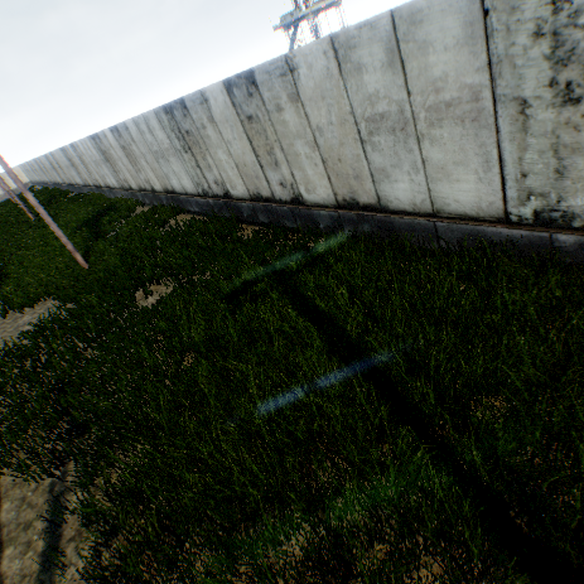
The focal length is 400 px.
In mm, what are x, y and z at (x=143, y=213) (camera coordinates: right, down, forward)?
(-6468, -3393, 18135)

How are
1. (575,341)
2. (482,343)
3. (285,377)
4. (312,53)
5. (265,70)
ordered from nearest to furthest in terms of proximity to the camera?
(575,341), (482,343), (285,377), (312,53), (265,70)

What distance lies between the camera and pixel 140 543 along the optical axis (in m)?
4.52

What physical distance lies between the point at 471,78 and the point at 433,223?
231 cm

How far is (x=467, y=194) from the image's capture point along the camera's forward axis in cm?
593

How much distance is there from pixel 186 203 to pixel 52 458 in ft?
37.0

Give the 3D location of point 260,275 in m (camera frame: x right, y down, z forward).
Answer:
(-0.65, -0.34, 8.61)

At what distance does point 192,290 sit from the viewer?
9.21 meters

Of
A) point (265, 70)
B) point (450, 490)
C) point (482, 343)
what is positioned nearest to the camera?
point (450, 490)

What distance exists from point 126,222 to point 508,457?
1877cm

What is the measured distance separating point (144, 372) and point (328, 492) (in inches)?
192

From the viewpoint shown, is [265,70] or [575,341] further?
[265,70]

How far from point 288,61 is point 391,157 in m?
2.52

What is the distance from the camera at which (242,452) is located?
464cm

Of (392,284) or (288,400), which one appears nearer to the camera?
(288,400)

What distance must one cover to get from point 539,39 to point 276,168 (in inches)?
240

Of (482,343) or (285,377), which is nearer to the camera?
(482,343)

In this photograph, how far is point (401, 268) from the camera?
735 centimetres

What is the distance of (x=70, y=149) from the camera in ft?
90.3

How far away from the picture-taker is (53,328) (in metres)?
11.3

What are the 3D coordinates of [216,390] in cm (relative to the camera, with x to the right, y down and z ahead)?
(-112, 148, 605)

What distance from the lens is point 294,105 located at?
775 cm

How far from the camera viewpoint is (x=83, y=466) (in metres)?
5.78
